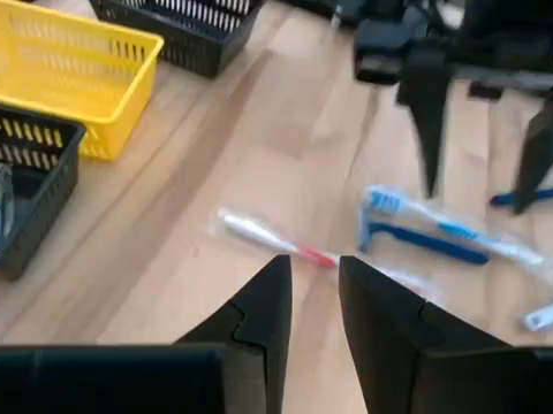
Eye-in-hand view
Question: Depth estimate for the spot at pixel [126, 129], please. Reply in plain English.
Answer: I'd say 30.3 cm.

Question: Depth estimate for the spot at pixel [535, 311], please. Reply in plain English.
Answer: I'd say 29.1 cm.

Question: Depth estimate for the spot at pixel [29, 38], please. Reply in plain English.
Answer: I'd say 32.9 cm.

Question: Depth estimate for the spot at pixel [305, 265], please. Reply in plain English.
Answer: I'd say 28.1 cm.

